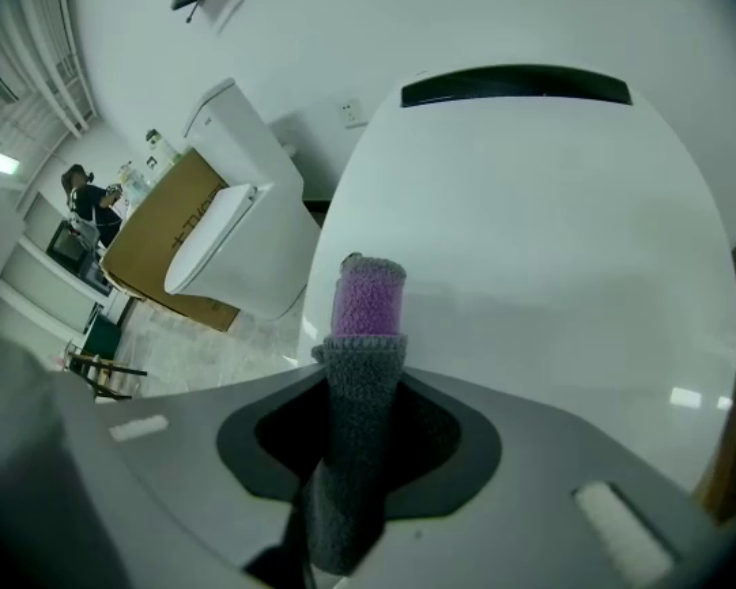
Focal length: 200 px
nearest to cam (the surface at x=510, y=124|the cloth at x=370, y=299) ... cloth at x=370, y=299
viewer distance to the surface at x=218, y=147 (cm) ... 46.7
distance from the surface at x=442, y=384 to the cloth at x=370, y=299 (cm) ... 4.9
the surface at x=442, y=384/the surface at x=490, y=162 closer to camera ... surface at x=442, y=384
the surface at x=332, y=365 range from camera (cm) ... 8.6
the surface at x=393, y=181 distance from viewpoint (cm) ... 17.9
